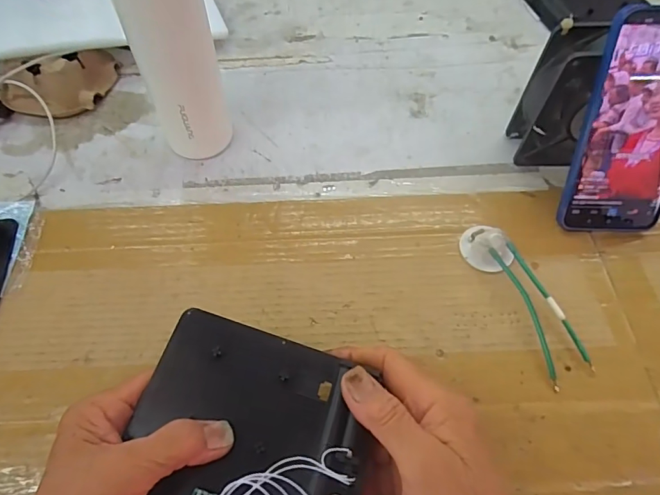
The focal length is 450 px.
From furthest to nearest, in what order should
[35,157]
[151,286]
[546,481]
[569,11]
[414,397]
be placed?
[569,11] → [35,157] → [151,286] → [546,481] → [414,397]

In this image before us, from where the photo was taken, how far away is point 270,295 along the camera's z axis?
35.5 cm

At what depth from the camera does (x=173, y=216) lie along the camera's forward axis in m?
0.389

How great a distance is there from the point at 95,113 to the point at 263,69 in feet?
0.615

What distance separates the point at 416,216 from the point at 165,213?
0.723ft

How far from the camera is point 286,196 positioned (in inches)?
16.03

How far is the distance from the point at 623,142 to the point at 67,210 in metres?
0.460

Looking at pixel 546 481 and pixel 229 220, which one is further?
pixel 229 220

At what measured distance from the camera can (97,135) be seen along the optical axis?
44.1 cm

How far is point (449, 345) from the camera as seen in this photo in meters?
0.338

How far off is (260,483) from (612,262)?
12.44 inches

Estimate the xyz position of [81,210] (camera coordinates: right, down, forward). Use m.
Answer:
(-0.225, -0.034, 0.393)

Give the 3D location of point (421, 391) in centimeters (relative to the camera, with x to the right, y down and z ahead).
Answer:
(5.0, 8.0, 25.8)

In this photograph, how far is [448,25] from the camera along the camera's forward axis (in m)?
0.541

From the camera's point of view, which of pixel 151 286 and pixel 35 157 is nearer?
pixel 151 286

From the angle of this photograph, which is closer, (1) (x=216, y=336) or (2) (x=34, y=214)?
(1) (x=216, y=336)

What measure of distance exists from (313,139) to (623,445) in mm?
340

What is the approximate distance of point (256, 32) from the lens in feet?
1.741

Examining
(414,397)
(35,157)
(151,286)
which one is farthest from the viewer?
(35,157)

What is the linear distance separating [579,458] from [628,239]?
7.30 inches

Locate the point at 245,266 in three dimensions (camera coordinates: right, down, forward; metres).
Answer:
(-0.070, 0.015, 0.368)

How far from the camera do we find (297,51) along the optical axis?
0.512 m

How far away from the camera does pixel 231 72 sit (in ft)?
1.616
